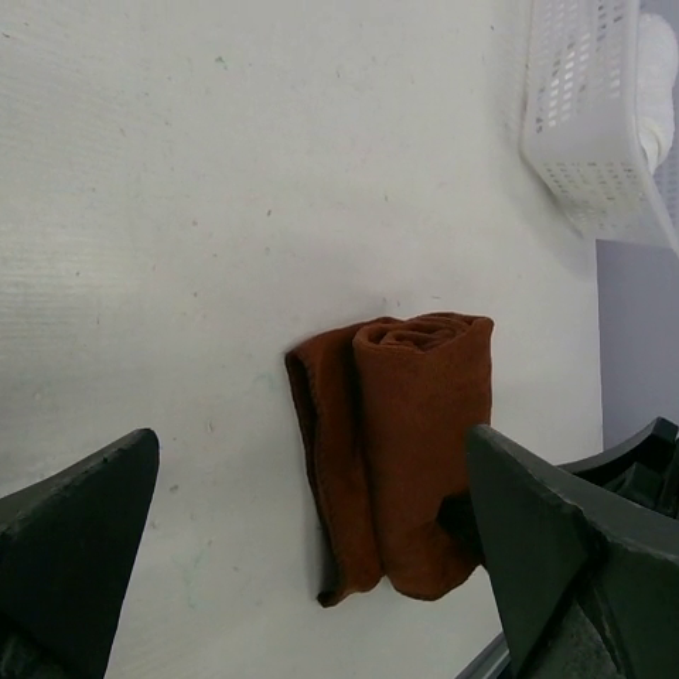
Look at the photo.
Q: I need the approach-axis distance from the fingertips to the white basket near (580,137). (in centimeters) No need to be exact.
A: 35
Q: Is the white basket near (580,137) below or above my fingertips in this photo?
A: above
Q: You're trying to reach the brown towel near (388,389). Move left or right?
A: right
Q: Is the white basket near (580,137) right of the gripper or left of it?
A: right
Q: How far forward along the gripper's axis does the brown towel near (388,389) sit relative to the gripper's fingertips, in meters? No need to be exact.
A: 0.08
